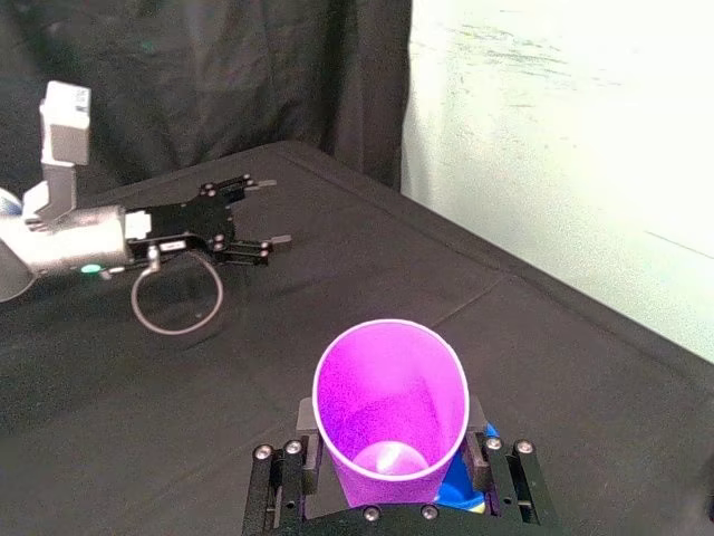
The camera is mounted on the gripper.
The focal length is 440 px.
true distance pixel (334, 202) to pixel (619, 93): 440 millimetres
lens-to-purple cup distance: 198 millimetres
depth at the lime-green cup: lime-green cup not found
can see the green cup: no
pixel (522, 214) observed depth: 848 millimetres
